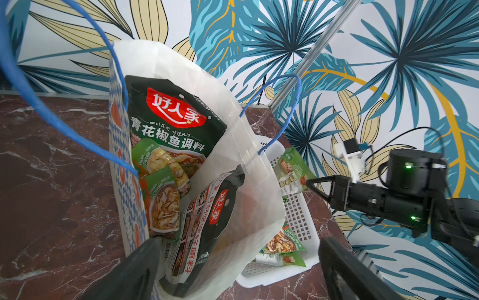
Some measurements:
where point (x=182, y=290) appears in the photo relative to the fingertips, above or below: below
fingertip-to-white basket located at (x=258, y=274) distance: 30.6 centimeters
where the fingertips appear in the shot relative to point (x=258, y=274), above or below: above
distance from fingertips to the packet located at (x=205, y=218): 15.4 centimeters
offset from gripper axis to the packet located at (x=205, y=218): 4.7 centimeters left, 9.9 centimeters down
